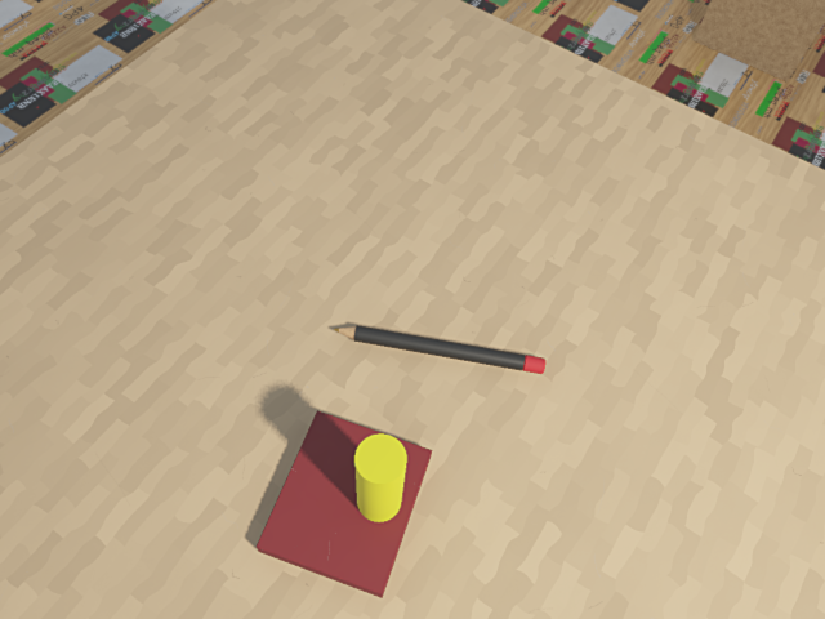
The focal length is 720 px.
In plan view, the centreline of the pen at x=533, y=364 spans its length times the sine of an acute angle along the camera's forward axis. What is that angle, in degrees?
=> 10 degrees.
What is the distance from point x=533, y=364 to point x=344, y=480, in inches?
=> 5.2 in.
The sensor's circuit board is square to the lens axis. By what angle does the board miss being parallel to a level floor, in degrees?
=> 31 degrees.
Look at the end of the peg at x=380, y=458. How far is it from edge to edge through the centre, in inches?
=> 0.9 in.
